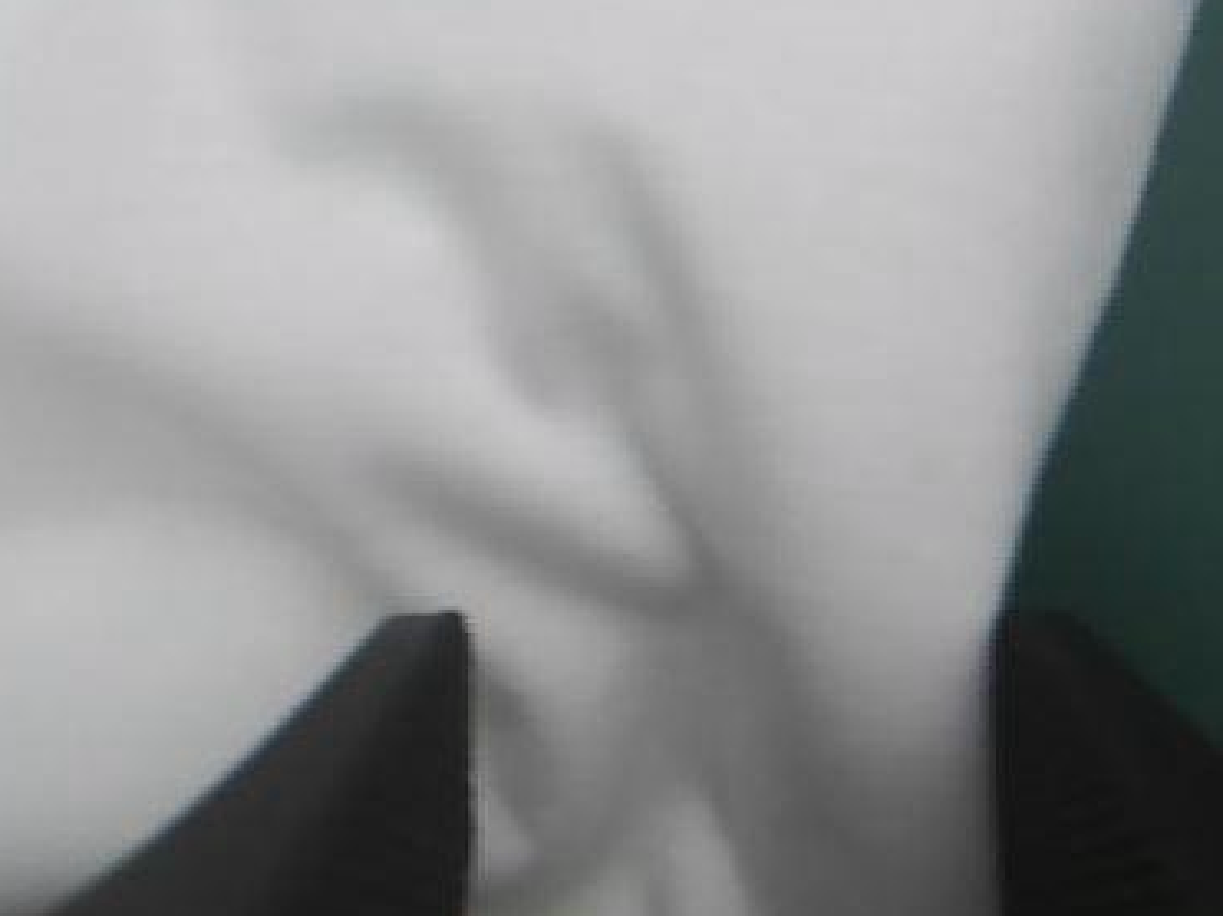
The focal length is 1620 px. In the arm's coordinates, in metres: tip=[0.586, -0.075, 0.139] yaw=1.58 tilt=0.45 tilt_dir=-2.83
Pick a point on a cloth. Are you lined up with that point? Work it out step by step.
Cloth: pixel (341, 113)
Going straight down, the gripper lands at: (751, 679)
Gap right in the image ≈ -0.042 m
Gap up in the image ≈ 0.051 m
Image right, in the arm's axes = (cos(yaw), sin(yaw)) = (cos(1.58), sin(1.58)) = (-0.009, 1.000)
Image up, in the arm's axes = (-sin(yaw), cos(yaw)) = (-1.000, -0.009)
Move = gap right × image right + gap up × image up = -0.042 × (-0.009, 1.000) + 0.051 × (-1.000, -0.009) = (-0.051, -0.042) m
Target = tip + move = (0.586, -0.075) + (-0.051, -0.042) = (0.535, -0.117) m
Distance to move = √((-0.051)² + (-0.042)²) = 0.066 m
Lined up (within 0.02 m)? 0.066 ≥ 0.02, so no
